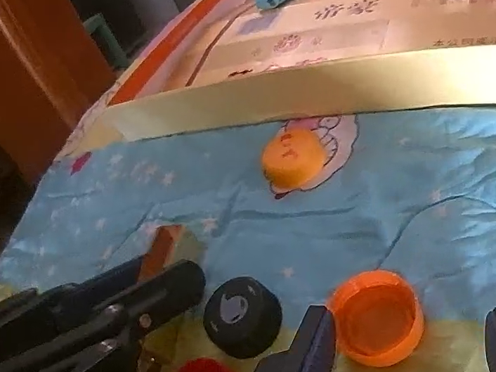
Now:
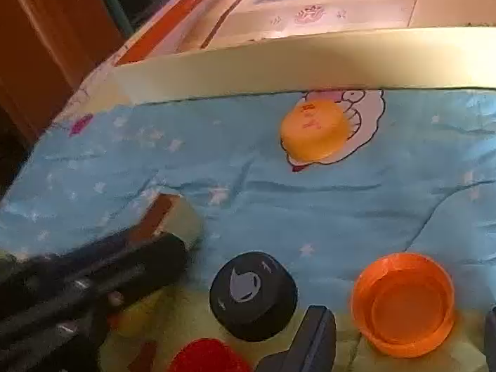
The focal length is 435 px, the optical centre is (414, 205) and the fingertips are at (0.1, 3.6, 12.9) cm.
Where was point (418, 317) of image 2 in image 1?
[389, 329]
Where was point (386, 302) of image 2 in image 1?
[359, 316]
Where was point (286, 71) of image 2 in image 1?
[267, 102]
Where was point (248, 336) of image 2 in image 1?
[239, 354]
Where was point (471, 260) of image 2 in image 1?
[439, 274]
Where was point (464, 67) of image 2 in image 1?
[431, 87]
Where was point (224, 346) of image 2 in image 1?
[218, 364]
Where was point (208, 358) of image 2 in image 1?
out of view
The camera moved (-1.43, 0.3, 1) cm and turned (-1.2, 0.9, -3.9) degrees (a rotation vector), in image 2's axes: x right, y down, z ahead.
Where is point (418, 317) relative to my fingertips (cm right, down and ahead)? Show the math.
Same point in image 1: (389, 329)
Lens distortion: small
With the camera's turn undone = (389, 329) rotated by (1.2, -0.9, 3.9) degrees = (374, 317)
Shift in x = 374 - 418 = -44 px
Pixels from centre = 374 - 414 = -40 px
Depth = (focal length * move right - pixels from centre * move ahead) / shift = (435 * (-1.43) - (-40) * 1) / (-44) = (-622.05 - (-40)) / (-44) = -582.05 / (-44) = 13.2 cm
Right of the camera = (x - centre x) * depth / focal length = (418 - 414) * 13.2 / 435 = 0.1 cm
Down from the camera = (y - centre y) * depth / focal length = (317 - 205) * 13.2 / 435 = 3.4 cm
Offset = (right, down, depth) - fingertips = (0.1, 3.4, 13.2) - (0.1, 3.6, 12.9) = (0.0, -0.2, 0.3) cm
Between the fingers? yes
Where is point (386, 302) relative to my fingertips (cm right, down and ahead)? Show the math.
Same point in image 1: (359, 316)
Lens distortion: small
With the camera's turn undone = (359, 316) rotated by (1.2, -0.9, 3.9) degrees = (345, 302)
Shift in x = 345 - 386 = -41 px
Pixels from centre = 345 - 414 = -69 px
Depth = (focal length * move right - pixels from centre * move ahead) / shift = (435 * (-1.43) - (-69) * 1) / (-41) = (-622.05 - (-69)) / (-41) = -553.05 / (-41) = 13.5 cm
Right of the camera = (x - centre x) * depth / focal length = (386 - 414) * 13.5 / 435 = -0.9 cm
Down from the camera = (y - centre y) * depth / focal length = (302 - 205) * 13.5 / 435 = 3.0 cm
Offset = (right, down, depth) - fingertips = (-0.9, 3.0, 13.5) - (0.1, 3.6, 12.9) = (-1.0, -0.6, 0.6) cm
Between the fingers? maybe
